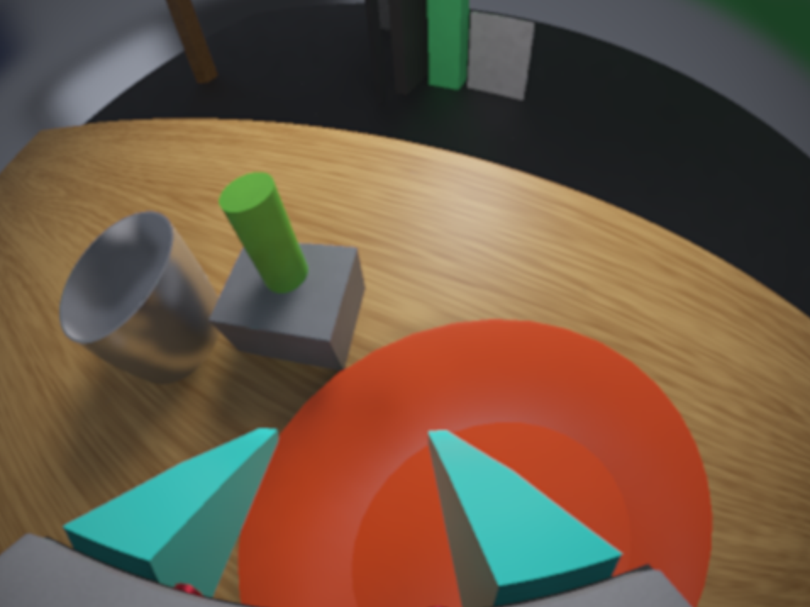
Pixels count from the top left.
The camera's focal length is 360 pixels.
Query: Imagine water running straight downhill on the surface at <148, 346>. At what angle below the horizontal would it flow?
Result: 88 degrees
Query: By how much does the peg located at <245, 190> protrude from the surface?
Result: 5.8 cm
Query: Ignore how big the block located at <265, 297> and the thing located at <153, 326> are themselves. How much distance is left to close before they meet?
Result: 1.4 cm
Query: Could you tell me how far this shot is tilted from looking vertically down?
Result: 31 degrees
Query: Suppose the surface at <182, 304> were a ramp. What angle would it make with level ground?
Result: 88 degrees
